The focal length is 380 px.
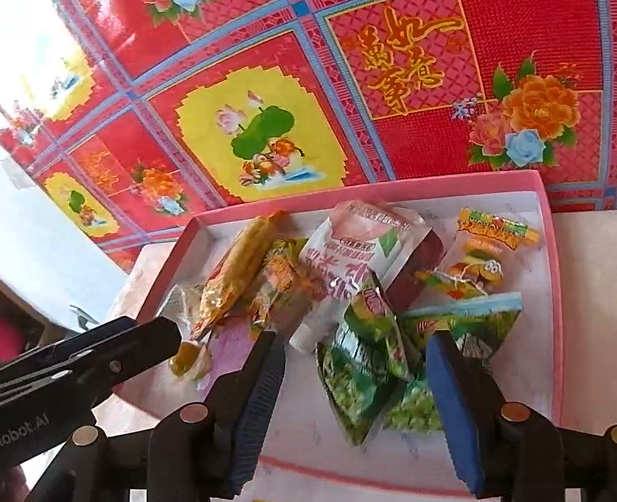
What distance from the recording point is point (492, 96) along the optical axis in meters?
0.164

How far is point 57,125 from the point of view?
0.289m

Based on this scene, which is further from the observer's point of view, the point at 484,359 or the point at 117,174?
the point at 117,174

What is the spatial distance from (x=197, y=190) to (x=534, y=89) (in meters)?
0.259

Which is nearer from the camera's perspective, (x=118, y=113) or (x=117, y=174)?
(x=118, y=113)

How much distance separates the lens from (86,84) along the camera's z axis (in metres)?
0.240

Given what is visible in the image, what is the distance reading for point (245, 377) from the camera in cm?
9.6

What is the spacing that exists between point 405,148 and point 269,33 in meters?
0.102

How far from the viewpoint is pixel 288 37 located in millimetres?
176

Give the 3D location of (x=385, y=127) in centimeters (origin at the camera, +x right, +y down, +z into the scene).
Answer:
(4.3, -7.0, 20.4)

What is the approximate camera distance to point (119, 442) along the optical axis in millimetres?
75

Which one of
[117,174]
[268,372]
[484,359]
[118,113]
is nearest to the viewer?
[268,372]

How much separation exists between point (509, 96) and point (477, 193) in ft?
0.224

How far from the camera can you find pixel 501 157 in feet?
0.626

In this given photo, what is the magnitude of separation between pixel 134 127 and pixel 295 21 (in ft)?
0.538

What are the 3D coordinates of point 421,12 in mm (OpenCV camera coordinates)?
(49, -110, 143)

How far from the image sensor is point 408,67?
0.170 metres

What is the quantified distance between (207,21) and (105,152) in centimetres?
17.9

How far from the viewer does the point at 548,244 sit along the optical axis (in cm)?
16.4

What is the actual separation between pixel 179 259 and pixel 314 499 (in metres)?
0.222

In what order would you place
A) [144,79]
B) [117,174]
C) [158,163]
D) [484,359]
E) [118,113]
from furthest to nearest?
[117,174] → [158,163] → [118,113] → [144,79] → [484,359]

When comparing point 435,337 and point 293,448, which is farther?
point 293,448

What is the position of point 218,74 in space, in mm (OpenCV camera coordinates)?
(-57, -105, 208)
